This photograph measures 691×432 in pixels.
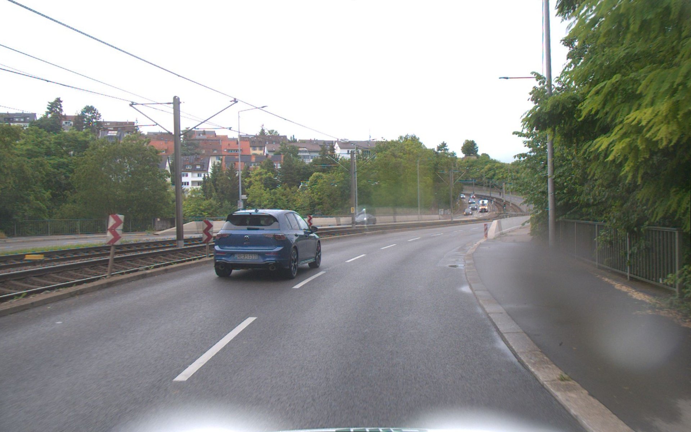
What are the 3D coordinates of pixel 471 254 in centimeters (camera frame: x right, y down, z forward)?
(381, 126, 1838)

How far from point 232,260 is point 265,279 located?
1089mm

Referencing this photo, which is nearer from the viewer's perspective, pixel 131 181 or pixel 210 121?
pixel 210 121

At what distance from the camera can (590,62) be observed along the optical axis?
7.42 meters

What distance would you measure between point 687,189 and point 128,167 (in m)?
41.2

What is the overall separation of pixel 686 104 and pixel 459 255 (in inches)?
529

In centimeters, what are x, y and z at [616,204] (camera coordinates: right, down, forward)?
(540, -16, 1182)

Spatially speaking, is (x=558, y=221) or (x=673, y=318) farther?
(x=558, y=221)

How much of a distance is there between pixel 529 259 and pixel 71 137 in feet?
150

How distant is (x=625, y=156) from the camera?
808 cm

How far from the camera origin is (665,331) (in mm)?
6730

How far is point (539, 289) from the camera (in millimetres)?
10397

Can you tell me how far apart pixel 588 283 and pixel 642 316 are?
2813 mm

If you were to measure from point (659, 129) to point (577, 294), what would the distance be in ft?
12.2

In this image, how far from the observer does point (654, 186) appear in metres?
9.03

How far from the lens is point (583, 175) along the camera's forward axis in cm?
1040

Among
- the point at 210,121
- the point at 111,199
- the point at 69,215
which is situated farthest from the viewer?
the point at 111,199

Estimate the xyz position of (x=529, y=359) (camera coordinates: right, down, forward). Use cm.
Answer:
(182, 144, 594)

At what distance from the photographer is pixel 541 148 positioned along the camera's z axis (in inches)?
708

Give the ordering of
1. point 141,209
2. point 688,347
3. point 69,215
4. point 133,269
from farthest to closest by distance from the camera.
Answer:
point 141,209 > point 69,215 > point 133,269 > point 688,347

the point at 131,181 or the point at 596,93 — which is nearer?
the point at 596,93

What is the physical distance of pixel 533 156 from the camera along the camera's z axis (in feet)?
57.0

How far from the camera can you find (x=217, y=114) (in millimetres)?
22501
